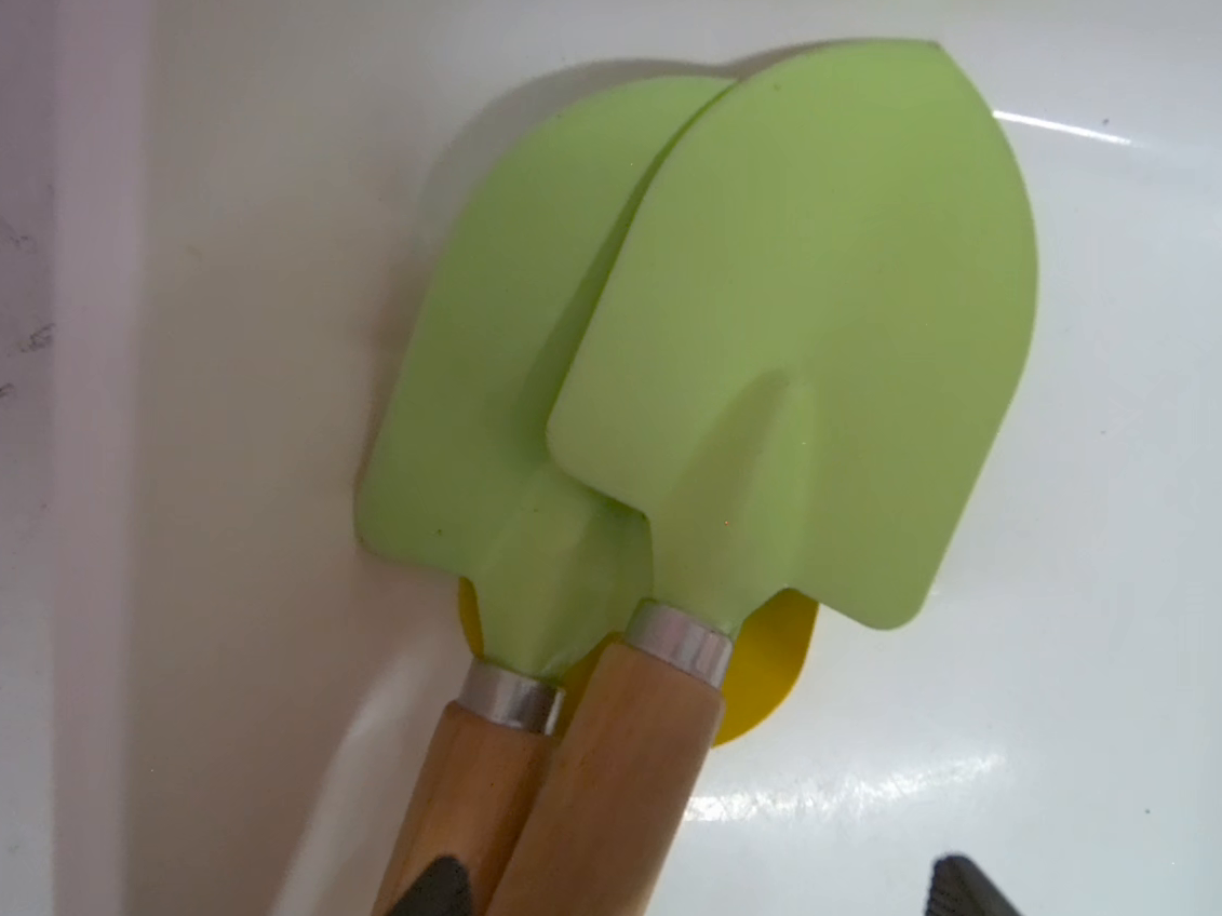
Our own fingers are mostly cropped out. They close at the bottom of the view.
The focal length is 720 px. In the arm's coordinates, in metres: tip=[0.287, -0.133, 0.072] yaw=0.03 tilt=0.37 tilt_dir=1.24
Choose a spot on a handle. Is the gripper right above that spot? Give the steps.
Handle: pixel (611, 804)
Going straight down, the gripper lands at: (680, 819)
Gap right in the picture ≈ -0.011 m
Gap up in the picture ≈ 0.004 m
Picture right, in the arm's axes = (cos(yaw), sin(yaw)) = (cos(0.03), sin(0.03)) = (1.000, 0.030)
Picture up, in the arm's axes = (-sin(yaw), cos(yaw)) = (-0.030, 1.000)
Move = gap right * picture right + gap up * picture up = -0.011 * (1.000, 0.030) + 0.004 * (-0.030, 1.000) = (-0.011, 0.004) m
Target = tip + move = (0.287, -0.133) + (-0.011, 0.004) = (0.276, -0.129) m
Distance to move = sqrt((-0.011)^2 + 0.004^2) = 0.012 m
Lined up (within 0.02 m)? 0.012 < 0.02, so yes
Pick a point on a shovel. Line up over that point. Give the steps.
Shovel: pixel (797, 362)
Going straight down, the gripper lands at: (680, 819)
Gap right in the picture ≈ 0.022 m
Gap up in the picture ≈ 0.067 m
Picture right, in the arm's axes = (cos(yaw), sin(yaw)) = (cos(0.03), sin(0.03)) = (1.000, 0.030)
Picture up, in the arm's axes = (-sin(yaw), cos(yaw)) = (-0.030, 1.000)
Move = gap right * picture right + gap up * picture up = 0.022 * (1.000, 0.030) + 0.067 * (-0.030, 1.000) = (0.020, 0.068) m
Target = tip + move = (0.287, -0.133) + (0.020, 0.068) = (0.307, -0.065) m
Distance to move = sqrt(0.020^2 + 0.068^2) = 0.071 m
Lined up before the move (within 0.02 m)? 0.071 >= 0.02, so no
